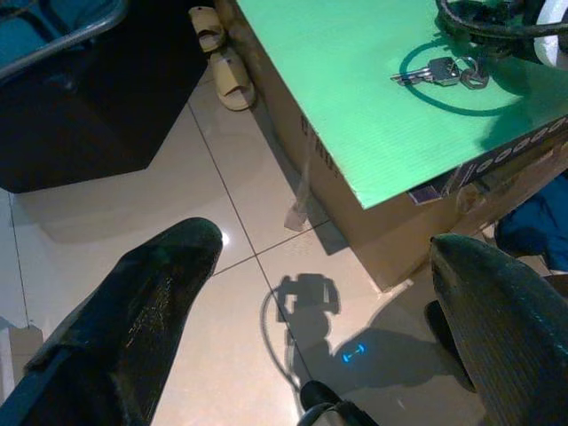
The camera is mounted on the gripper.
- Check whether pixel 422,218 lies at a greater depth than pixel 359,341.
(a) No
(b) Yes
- a
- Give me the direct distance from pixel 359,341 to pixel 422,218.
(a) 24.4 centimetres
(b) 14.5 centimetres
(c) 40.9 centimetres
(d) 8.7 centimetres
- c
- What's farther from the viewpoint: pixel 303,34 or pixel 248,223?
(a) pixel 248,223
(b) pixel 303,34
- a
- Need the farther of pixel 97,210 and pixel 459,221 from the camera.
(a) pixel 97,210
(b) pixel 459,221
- a
